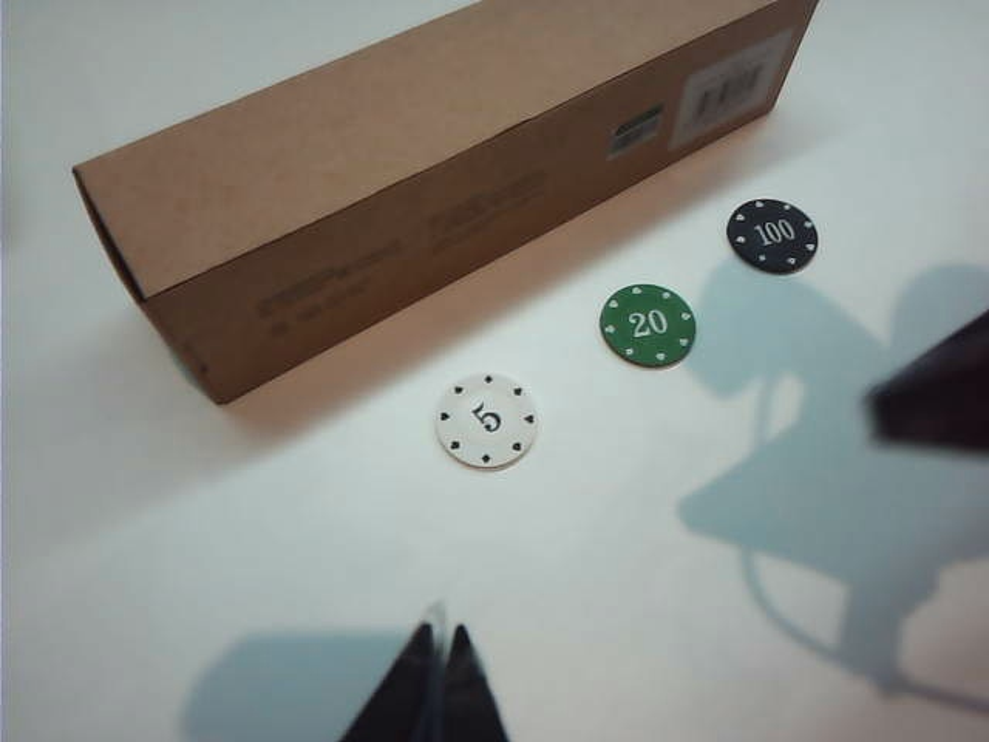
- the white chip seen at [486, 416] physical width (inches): 1.5
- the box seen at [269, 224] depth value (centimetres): 22.1
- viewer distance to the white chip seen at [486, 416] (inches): 10.4
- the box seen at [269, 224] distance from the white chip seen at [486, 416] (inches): 4.0
